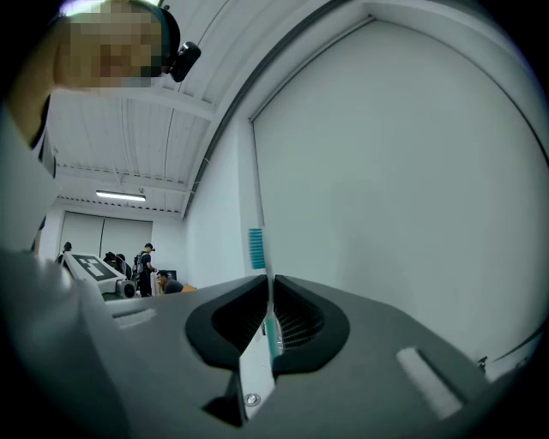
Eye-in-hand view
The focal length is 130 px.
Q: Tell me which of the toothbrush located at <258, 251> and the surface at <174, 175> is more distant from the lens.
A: surface at <174, 175>
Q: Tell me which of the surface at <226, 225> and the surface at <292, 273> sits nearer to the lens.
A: surface at <292, 273>
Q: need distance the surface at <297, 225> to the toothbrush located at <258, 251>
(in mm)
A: 565
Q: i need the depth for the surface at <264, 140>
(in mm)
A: 967
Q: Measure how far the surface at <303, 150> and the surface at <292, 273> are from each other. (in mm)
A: 667
